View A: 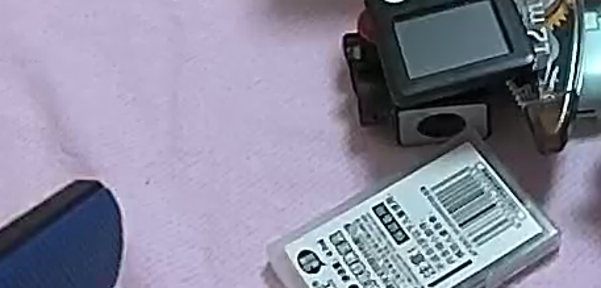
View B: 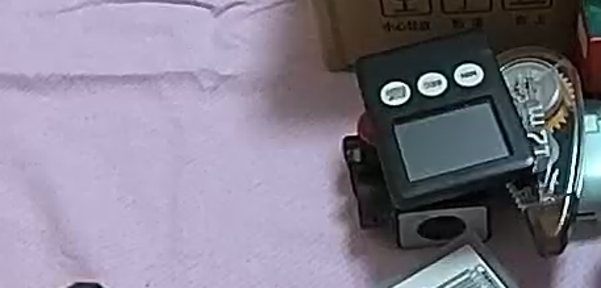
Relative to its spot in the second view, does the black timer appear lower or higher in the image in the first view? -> higher
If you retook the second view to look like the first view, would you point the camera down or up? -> down
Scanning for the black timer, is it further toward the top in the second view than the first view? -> no
